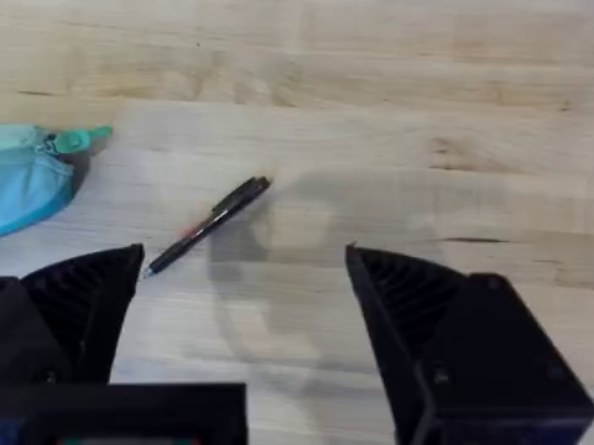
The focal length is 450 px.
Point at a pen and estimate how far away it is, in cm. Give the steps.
Location: (241, 197)
Endpoints: (145, 272), (266, 178)
Span in pixels = sqrt((266 - 145)^2 + (272 - 178)^2) = 153 px
Real span: about 13.4 cm
Distance from the camera = focal length * real span / span in pixels = 450 * 13.4 / 153 = 39.4 cm
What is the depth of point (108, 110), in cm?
40.6
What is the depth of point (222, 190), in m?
0.40
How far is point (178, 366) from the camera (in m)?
0.40
